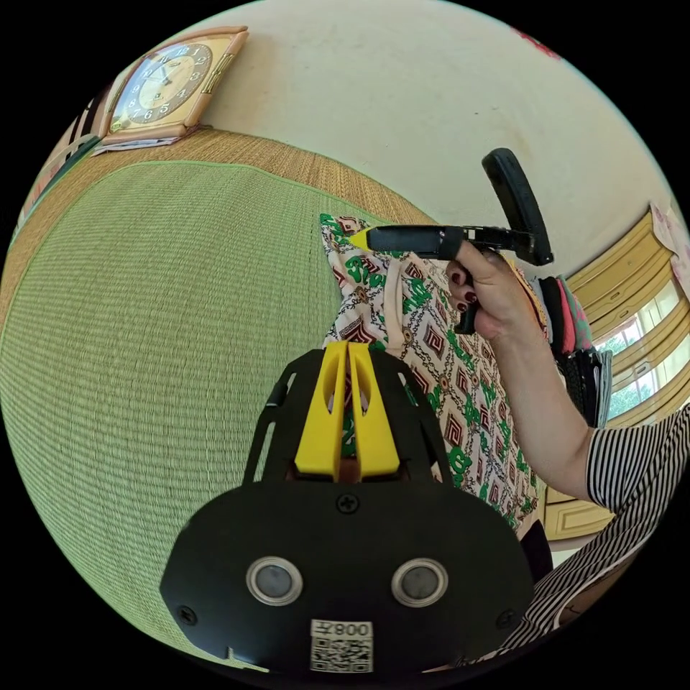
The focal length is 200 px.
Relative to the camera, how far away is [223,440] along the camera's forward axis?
12.4 cm

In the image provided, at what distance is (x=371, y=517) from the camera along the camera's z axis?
0.143 feet

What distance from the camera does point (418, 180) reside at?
48.4cm

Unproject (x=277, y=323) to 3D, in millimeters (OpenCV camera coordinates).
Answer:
(-66, -27, 183)

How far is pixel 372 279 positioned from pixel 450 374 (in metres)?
0.178

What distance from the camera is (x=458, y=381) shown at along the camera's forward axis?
0.284m

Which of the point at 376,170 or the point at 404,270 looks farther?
the point at 376,170

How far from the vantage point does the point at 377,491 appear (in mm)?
50

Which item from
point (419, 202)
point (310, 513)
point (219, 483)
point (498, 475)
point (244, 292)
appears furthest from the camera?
point (419, 202)

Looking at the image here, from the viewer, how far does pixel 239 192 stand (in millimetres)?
215

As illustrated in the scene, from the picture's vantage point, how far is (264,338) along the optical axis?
0.561 feet

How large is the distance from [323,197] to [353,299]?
9.78 inches

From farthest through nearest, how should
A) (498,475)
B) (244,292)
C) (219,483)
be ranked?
(498,475) > (244,292) > (219,483)

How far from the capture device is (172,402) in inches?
4.50

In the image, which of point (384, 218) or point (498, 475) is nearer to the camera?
point (498, 475)

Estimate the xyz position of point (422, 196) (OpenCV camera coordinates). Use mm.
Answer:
(253, -525, 540)

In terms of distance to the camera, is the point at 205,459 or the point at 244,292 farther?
the point at 244,292

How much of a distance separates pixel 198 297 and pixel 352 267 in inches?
7.30

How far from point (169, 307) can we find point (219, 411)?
3.99 inches

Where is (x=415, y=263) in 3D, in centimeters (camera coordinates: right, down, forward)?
(12.7, -16.5, 34.7)

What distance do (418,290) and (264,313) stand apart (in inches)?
9.99

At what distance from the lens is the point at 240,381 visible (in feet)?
0.483

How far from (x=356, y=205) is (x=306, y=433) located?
1.421 ft
